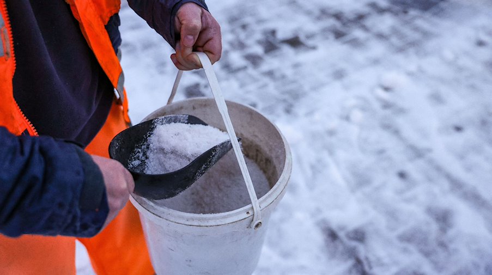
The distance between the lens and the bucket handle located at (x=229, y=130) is 77.3 cm.
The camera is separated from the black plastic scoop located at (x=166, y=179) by 77.6 cm.
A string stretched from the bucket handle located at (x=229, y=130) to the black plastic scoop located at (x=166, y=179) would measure 13.0 cm.
